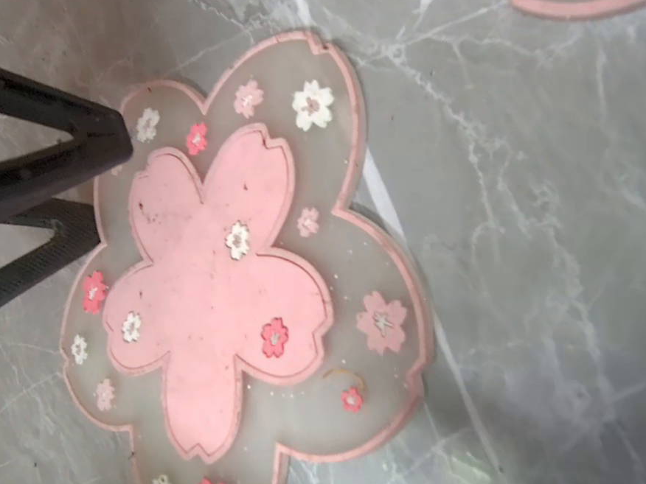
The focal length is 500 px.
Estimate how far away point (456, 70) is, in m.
0.13
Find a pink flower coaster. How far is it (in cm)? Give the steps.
Pixel: (252, 348)
Edges: (164, 80), (287, 471)
Size in the image = sqrt((287 - 164)**2 + (471 - 80)**2) = 410 px
Actual size ~ 13.5 cm
Depth = focal length * actual size / size in the image = 500 * 13.5 / 410 = 16.5 cm
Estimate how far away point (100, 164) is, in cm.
14.4
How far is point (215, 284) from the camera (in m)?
0.16
